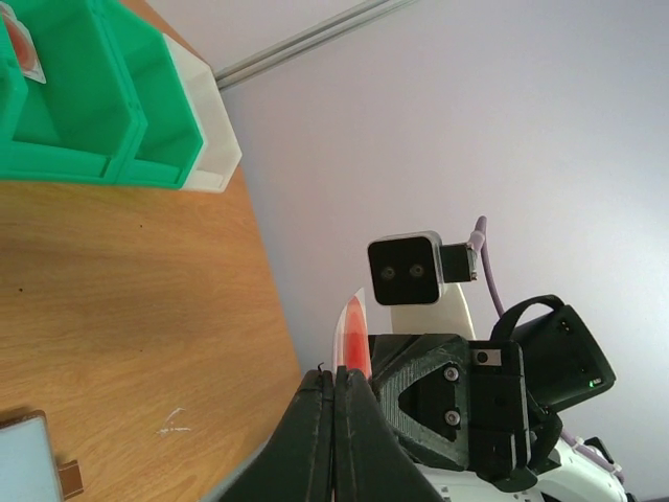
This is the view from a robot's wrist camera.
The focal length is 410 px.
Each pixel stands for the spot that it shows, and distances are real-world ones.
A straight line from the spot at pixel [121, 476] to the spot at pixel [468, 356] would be 11.2in long.
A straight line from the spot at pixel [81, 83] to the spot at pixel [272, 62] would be 22.0in long.
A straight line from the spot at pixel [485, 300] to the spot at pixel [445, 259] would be 20.2in long.
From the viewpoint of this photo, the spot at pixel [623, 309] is 26.8in away.
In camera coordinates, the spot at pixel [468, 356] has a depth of 8.6in.
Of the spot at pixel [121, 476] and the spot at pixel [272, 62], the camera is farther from the spot at pixel [272, 62].
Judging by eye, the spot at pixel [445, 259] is 9.4in from the camera.
